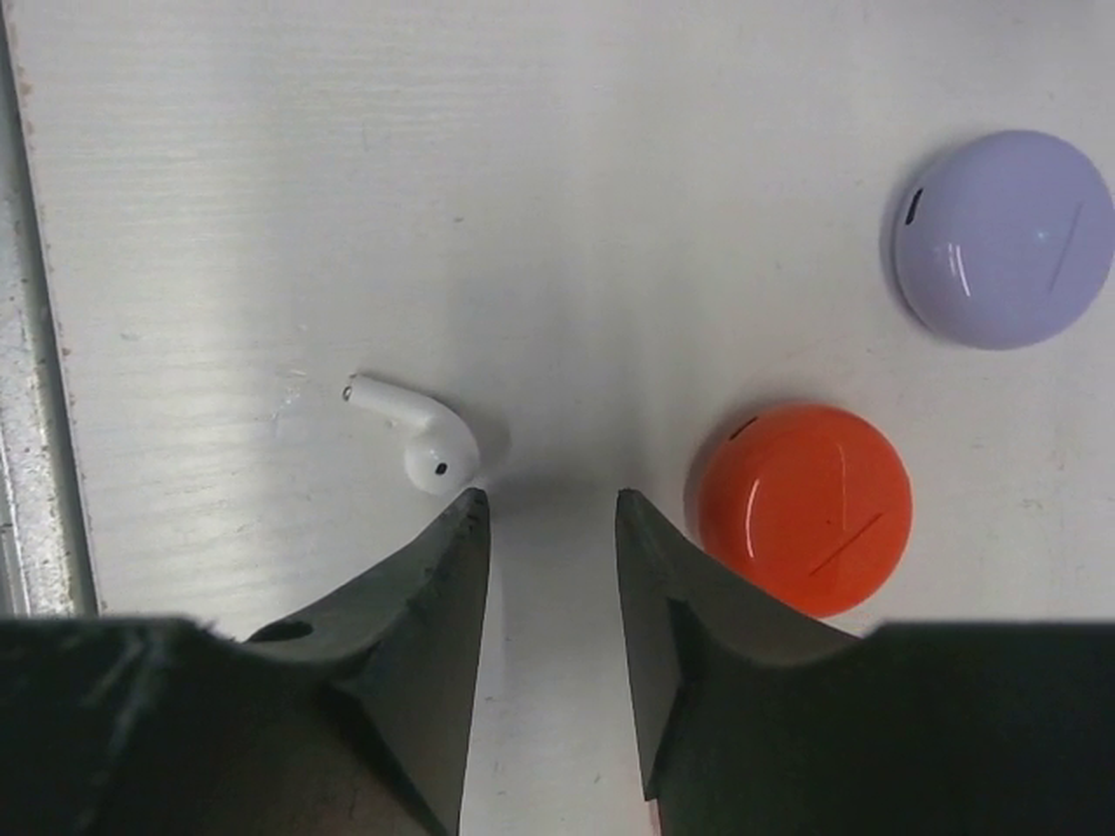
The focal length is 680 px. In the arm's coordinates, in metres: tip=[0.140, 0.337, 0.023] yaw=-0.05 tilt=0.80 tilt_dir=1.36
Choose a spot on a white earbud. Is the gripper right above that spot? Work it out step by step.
White earbud: pixel (443, 451)
Going straight down, the gripper lands at: (549, 497)
Offset right in the image ≈ -0.024 m
Offset up in the image ≈ 0.012 m
Image right, in the arm's axes = (cos(yaw), sin(yaw)) = (cos(-0.05), sin(-0.05)) = (0.999, -0.050)
Image up, in the arm's axes = (-sin(yaw), cos(yaw)) = (0.050, 0.999)
Move = offset right × image right + offset up × image up = -0.024 × (0.999, -0.050) + 0.012 × (0.050, 0.999) = (-0.023, 0.013) m
New position = tip + move = (0.140, 0.337) + (-0.023, 0.013) = (0.117, 0.350) m
Length of the move = √((-0.023)² + 0.013²) = 0.026 m
Lined up (within 0.02 m)? 0.026 ≥ 0.02, so no
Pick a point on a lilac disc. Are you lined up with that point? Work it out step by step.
Lilac disc: pixel (1004, 230)
Going straight down, the gripper lands at: (549, 497)
Offset right in the image ≈ 0.098 m
Offset up in the image ≈ 0.061 m
Image right, in the arm's axes = (cos(yaw), sin(yaw)) = (cos(-0.05), sin(-0.05)) = (0.999, -0.050)
Image up, in the arm's axes = (-sin(yaw), cos(yaw)) = (0.050, 0.999)
Move = offset right × image right + offset up × image up = 0.098 × (0.999, -0.050) + 0.061 × (0.050, 0.999) = (0.101, 0.056) m
New position = tip + move = (0.140, 0.337) + (0.101, 0.056) = (0.241, 0.393) m
Length of the move = √(0.101² + 0.056²) = 0.115 m
Lined up (within 0.02 m)? 0.115 ≥ 0.02, so no
